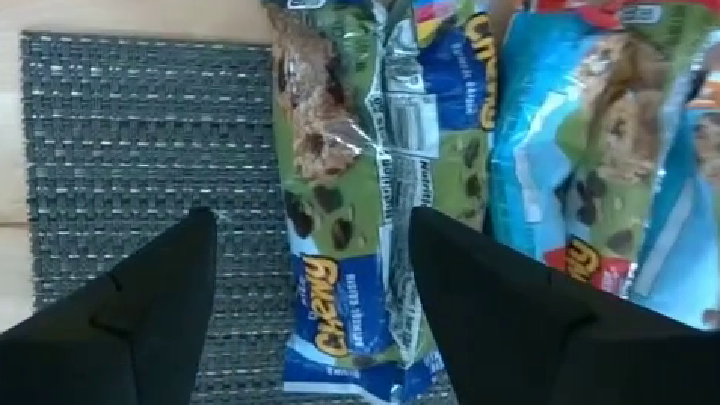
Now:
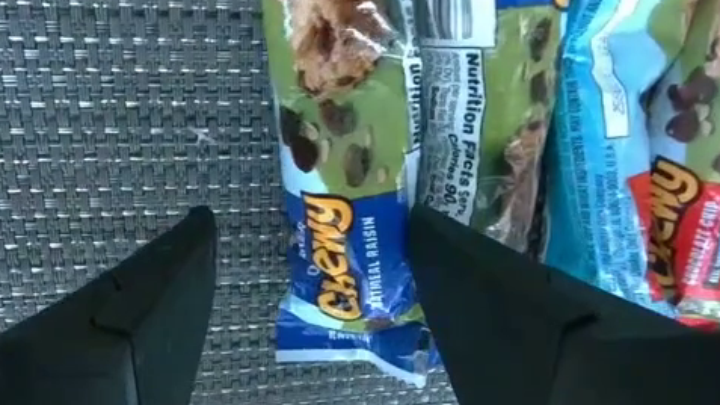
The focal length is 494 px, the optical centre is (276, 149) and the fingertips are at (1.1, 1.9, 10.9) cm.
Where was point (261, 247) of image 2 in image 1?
[265, 303]
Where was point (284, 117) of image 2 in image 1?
[287, 198]
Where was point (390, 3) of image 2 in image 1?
[363, 117]
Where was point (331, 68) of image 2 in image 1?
[321, 163]
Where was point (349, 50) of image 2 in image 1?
[334, 150]
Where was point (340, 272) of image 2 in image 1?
[331, 317]
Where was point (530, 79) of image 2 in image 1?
[466, 180]
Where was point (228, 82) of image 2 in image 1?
[243, 175]
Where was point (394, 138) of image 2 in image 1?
[371, 214]
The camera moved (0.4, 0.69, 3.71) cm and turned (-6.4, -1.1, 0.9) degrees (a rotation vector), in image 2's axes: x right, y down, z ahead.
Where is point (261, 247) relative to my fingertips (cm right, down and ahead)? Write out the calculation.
Match in image 1: (265, 303)
Lens distortion: small
Without the rotation = (265, 303) rotated by (6.4, 1.1, -0.9) degrees = (277, 244)
Parallax in x = 277 - 261 = 16 px
Pixels from centre = 277 - 276 = 1 px
Depth = (focal length * move right - pixels from centre * move ahead) / parallax = (494 * 0.4 - 1 * 3.71) / 16 = (197.6 - 3.71) / 16 = 193.89 / 16 = 12.1 cm
Right of the camera = (x - centre x) * depth / focal length = (261 - 276) * 12.1 / 494 = -0.4 cm
Down from the camera = (y - centre y) * depth / focal length = (247 - 149) * 12.1 / 494 = 2.4 cm
Offset = (right, down, depth) - fingertips = (-0.4, 2.4, 12.1) - (1.1, 1.9, 10.9) = (-1.5, 0.5, 1.2) cm
Between the fingers? maybe
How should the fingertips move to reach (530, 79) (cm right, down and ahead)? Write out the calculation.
Match in image 1: (466, 180)
Lens distortion: small
Without the rotation = (466, 180) rotated by (6.4, 1.1, -0.9) degrees = (477, 122)
Parallax in x = 477 - 530 = -53 px
Pixels from centre = 477 - 276 = 201 px
Depth = (focal length * move right - pixels from centre * move ahead) / parallax = (494 * 0.4 - 201 * 3.71) / (-53) = (197.6 - 745.71) / (-53) = -548.11 / (-53) = 10.3 cm
Right of the camera = (x - centre x) * depth / focal length = (530 - 276) * 10.3 / 494 = 5.3 cm
Down from the camera = (y - centre y) * depth / focal length = (79 - 149) * 10.3 / 494 = -1.5 cm
Offset = (right, down, depth) - fingertips = (5.3, -1.5, 10.3) - (1.1, 1.9, 10.9) = (4.2, -3.4, -0.6) cm
Between the fingers? no
